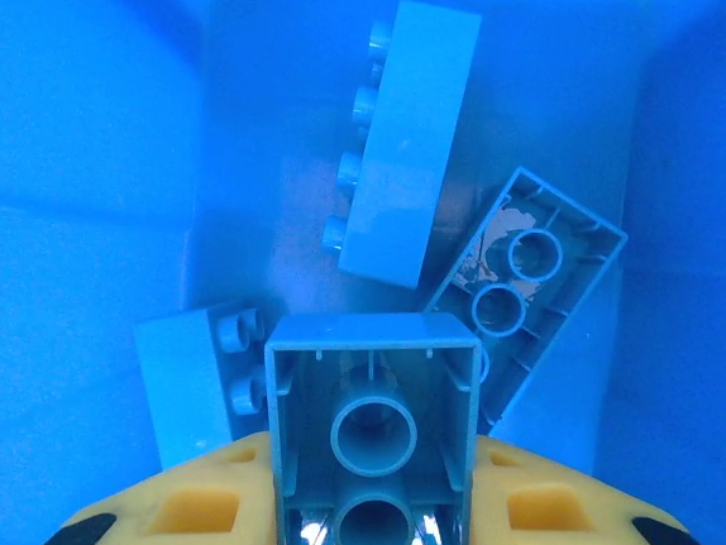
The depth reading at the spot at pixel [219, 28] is 14.3 centimeters.
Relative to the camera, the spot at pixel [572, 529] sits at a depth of 6.1 centimeters.
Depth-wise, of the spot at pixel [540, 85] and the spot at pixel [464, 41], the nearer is the spot at pixel [464, 41].
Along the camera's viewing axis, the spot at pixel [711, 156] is 10.7 centimeters out.
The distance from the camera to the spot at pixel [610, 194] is 13.8 centimeters.
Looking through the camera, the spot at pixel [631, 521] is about 6.0 centimeters away.
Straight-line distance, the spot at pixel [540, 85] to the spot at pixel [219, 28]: 9.2 centimeters.
